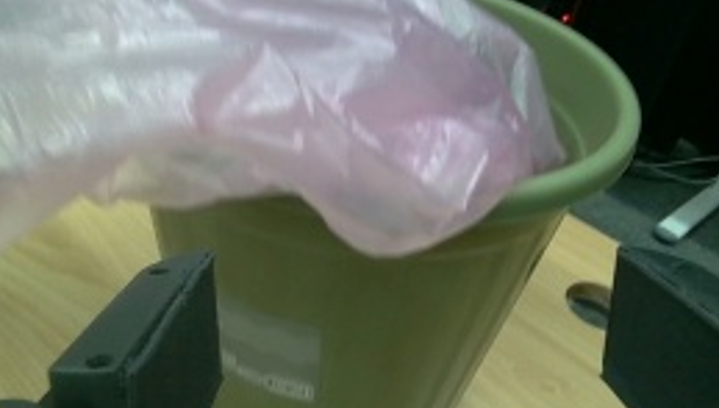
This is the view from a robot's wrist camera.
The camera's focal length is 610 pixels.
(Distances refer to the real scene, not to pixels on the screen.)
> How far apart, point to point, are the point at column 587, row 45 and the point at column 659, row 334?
8.9in
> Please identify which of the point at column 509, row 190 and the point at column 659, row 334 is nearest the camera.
The point at column 659, row 334
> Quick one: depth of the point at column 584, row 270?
18.4in
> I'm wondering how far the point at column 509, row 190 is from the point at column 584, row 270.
12.7in
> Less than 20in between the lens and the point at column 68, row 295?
Yes
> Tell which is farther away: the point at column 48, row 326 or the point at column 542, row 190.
The point at column 48, row 326
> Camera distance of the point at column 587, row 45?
11.1in
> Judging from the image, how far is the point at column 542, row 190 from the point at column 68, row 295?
12.5in
